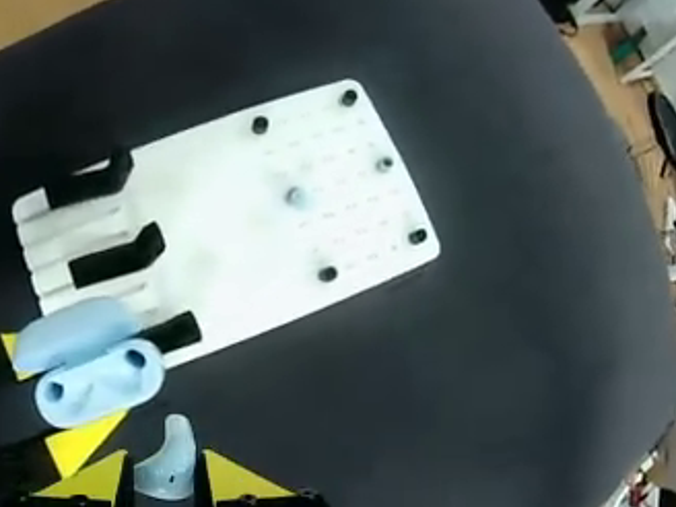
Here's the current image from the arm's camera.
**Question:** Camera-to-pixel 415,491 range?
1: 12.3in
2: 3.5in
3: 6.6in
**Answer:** 1: 12.3in

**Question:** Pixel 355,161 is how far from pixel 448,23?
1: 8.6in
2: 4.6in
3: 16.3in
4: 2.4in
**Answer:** 1: 8.6in

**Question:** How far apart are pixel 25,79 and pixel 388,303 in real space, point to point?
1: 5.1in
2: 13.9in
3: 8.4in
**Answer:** 2: 13.9in

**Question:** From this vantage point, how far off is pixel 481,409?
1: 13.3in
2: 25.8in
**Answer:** 1: 13.3in

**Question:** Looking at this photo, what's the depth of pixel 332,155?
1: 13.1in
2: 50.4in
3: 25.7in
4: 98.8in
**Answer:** 1: 13.1in

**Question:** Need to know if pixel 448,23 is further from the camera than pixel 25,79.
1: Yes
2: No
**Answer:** 1: Yes

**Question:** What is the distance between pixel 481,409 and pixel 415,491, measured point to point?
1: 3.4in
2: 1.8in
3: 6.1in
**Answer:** 1: 3.4in

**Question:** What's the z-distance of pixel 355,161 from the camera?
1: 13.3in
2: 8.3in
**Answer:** 1: 13.3in

